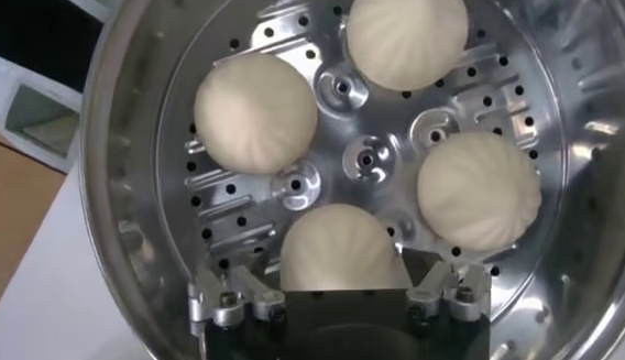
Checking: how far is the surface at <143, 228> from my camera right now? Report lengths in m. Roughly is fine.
0.22 metres.
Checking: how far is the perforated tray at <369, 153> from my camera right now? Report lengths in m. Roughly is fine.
0.25 metres.
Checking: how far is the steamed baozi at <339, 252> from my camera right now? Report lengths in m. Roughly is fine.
0.23 metres.
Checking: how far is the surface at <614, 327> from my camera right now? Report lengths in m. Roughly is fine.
0.17 metres.
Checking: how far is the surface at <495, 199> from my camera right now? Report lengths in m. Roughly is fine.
0.20 metres.
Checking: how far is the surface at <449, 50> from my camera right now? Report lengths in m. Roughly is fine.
0.21 metres.
